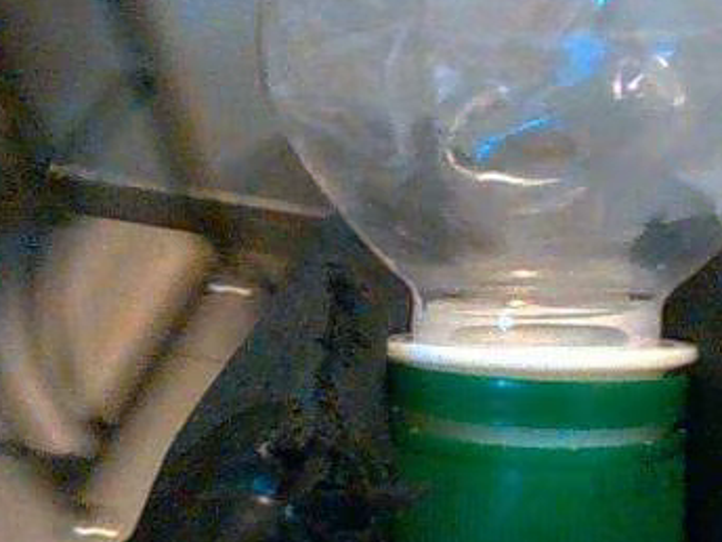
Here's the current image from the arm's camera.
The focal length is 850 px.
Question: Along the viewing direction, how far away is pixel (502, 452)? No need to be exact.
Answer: 7 cm

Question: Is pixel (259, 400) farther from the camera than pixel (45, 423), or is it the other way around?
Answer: pixel (45, 423)

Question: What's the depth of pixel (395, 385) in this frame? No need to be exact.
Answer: 7 cm

